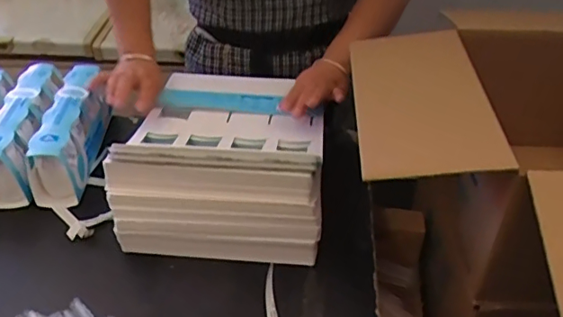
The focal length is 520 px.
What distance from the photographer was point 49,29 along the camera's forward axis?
123.1cm

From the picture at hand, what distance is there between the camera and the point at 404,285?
820mm

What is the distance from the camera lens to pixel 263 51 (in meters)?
0.887

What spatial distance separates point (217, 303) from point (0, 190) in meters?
0.379

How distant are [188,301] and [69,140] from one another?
0.974 ft

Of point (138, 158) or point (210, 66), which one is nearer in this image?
point (138, 158)

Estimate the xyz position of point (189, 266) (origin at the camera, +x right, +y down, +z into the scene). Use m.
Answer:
(-0.122, 0.142, 0.682)

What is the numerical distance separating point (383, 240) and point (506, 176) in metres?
0.307

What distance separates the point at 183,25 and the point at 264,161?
68.0cm

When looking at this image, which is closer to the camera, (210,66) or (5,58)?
(210,66)

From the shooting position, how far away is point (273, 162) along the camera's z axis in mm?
630

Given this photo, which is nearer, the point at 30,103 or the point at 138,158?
the point at 138,158

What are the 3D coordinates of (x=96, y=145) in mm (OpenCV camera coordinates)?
(-304, -21, 847)

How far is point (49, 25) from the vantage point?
125.9cm

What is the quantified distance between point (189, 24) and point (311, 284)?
0.742 m

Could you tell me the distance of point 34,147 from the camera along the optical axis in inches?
28.18

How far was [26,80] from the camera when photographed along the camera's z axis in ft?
2.789

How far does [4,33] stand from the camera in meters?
1.213

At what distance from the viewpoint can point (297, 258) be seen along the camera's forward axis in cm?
67.9

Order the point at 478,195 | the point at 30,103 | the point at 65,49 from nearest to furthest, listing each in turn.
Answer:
the point at 478,195
the point at 30,103
the point at 65,49

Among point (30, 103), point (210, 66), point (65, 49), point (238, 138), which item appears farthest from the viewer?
point (65, 49)

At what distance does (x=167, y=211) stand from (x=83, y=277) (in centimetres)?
14.0

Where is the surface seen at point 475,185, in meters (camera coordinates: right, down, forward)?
(0.242, 0.034, 0.644)
